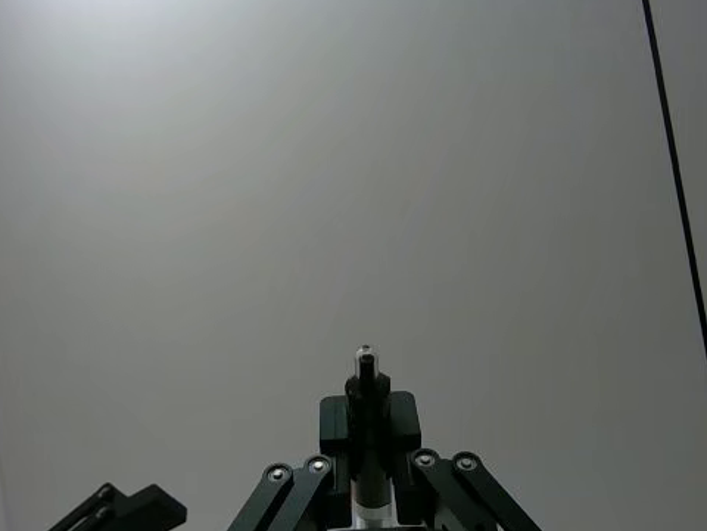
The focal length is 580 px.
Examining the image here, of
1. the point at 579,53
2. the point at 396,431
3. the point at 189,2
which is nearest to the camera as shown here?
the point at 396,431

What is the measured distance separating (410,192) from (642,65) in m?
0.205

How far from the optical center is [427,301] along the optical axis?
1.693 ft

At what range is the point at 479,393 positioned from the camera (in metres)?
0.503

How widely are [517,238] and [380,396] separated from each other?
1.128 feet

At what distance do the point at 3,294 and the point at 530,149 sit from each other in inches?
28.90

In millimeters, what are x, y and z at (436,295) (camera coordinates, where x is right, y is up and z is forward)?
(73, -26, 511)

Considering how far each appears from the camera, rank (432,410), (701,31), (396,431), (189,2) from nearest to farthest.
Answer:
(396,431) < (701,31) < (432,410) < (189,2)

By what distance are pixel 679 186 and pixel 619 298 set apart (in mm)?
92

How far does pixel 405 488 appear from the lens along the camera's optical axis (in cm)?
14.9

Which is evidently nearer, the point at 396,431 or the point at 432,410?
the point at 396,431

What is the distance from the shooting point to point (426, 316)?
518 millimetres

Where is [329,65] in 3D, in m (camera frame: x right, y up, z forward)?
(-0.022, 0.185, 0.529)

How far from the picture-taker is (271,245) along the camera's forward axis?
591 millimetres

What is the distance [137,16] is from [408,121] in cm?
34.2

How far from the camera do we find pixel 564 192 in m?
0.449

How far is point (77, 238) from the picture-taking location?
0.717 metres

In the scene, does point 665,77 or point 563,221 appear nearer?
point 665,77

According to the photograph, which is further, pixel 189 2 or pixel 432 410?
pixel 189 2

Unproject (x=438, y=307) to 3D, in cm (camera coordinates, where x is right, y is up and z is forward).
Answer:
(7.4, -3.6, 51.2)

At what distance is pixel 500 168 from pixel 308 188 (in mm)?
187

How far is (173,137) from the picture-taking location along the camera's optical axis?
0.625 metres

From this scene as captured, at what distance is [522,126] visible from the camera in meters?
0.457
